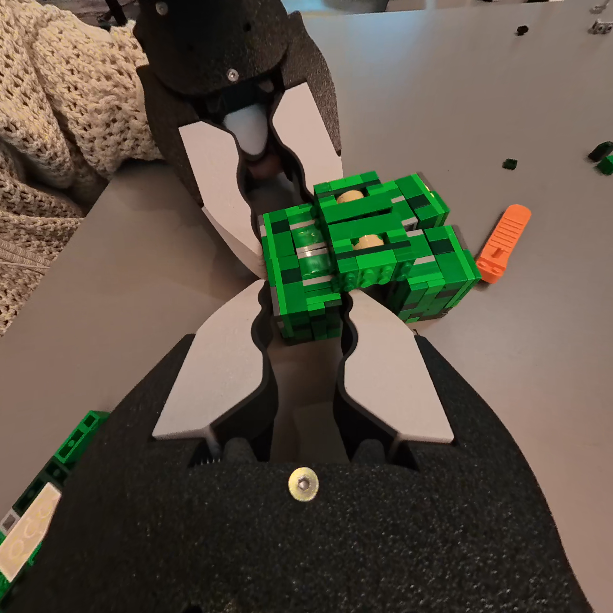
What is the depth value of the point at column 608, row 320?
14.9 centimeters.
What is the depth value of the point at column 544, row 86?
24.5 centimeters.
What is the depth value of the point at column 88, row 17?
252.0 centimeters.
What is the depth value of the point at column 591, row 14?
29.0 centimeters.
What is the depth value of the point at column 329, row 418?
14.2 centimeters.
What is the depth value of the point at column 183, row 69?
12.7 centimeters.
